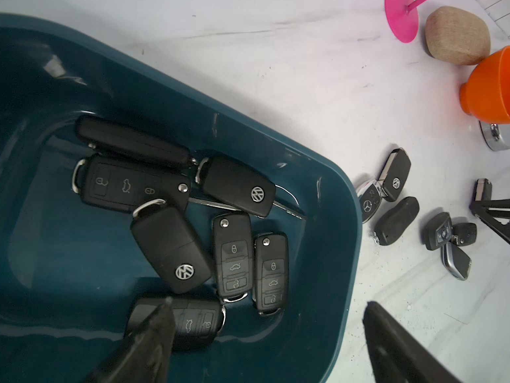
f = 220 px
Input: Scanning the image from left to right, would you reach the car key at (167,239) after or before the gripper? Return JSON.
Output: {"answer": "before"}
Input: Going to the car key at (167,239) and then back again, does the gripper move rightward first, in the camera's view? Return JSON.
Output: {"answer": "no"}
